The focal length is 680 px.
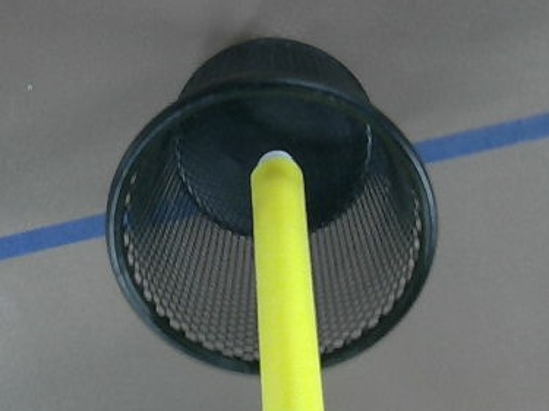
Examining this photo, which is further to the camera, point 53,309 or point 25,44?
point 53,309

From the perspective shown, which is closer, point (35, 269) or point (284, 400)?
point (284, 400)

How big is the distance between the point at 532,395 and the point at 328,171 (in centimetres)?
16.1

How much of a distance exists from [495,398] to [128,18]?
24.7cm

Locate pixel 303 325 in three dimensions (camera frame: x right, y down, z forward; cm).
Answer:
(0.8, 3.2, 17.8)

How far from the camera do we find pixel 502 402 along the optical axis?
1.105ft

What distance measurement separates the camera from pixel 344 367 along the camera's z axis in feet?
1.075

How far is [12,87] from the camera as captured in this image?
27.4 centimetres

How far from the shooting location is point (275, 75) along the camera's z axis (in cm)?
19.1

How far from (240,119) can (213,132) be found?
0.041 feet

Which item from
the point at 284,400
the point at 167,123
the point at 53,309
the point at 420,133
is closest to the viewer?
the point at 284,400

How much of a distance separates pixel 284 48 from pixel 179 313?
0.335ft

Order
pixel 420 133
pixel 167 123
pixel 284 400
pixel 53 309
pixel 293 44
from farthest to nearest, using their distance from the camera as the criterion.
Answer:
pixel 53 309 → pixel 420 133 → pixel 293 44 → pixel 167 123 → pixel 284 400

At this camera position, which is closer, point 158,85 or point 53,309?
point 158,85

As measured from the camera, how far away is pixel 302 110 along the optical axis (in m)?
0.271

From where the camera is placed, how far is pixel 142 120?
0.280 m

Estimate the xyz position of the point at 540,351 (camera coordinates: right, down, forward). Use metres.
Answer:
(0.128, 0.070, 0.325)

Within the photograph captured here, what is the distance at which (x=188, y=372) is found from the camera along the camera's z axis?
32.7 centimetres

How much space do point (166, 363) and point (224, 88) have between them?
0.177 meters

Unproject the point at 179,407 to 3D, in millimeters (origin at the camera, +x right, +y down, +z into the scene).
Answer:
(-48, 101, 335)

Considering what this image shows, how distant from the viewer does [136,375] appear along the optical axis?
32.7 cm

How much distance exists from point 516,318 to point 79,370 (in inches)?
8.25

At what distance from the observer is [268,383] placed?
0.559 ft
